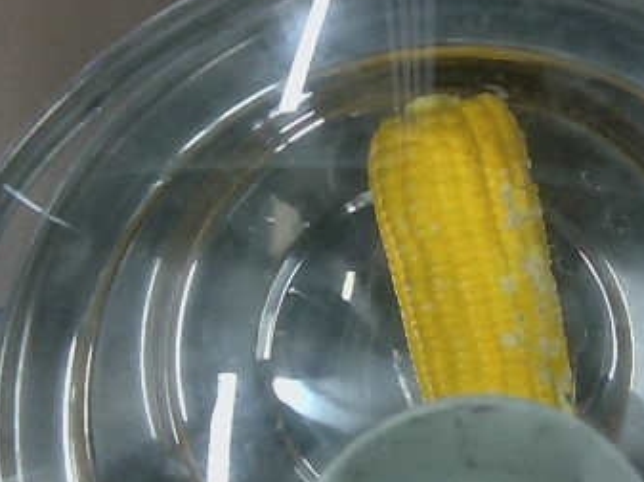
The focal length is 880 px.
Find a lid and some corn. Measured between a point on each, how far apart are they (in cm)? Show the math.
Lid: pixel (159, 331), depth ≈ 26.2 cm
Corn: pixel (457, 197), depth ≈ 25.5 cm
Gap in the image plane ≈ 9.6 cm
Depth gap = 26.2 - 25.5 = 0.7 cm
Distance = √(gap in the image plane² + depth gap²) = √(9.6² + 0.7²) = 9.6 cm
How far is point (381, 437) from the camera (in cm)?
16.7
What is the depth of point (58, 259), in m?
0.214
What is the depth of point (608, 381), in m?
0.306
